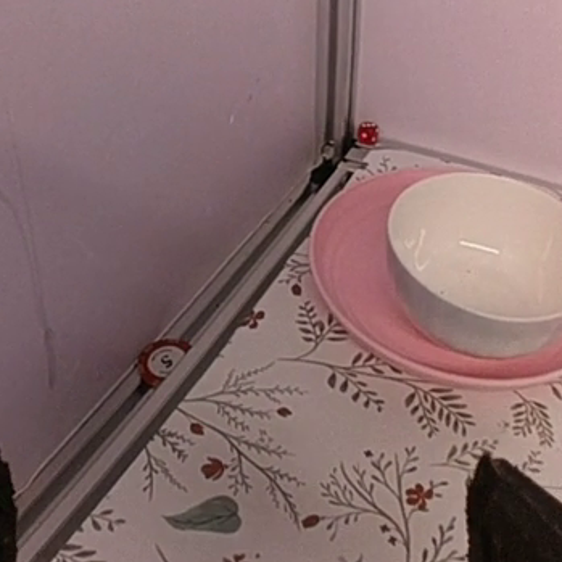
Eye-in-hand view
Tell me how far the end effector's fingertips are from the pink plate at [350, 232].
approx. 26.1 centimeters

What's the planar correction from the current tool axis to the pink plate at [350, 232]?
right: 6.8 centimeters and down: 6.8 centimeters

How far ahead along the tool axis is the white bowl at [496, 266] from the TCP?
approx. 19.7 centimeters

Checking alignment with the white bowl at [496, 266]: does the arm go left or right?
right

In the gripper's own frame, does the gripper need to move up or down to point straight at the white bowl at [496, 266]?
down

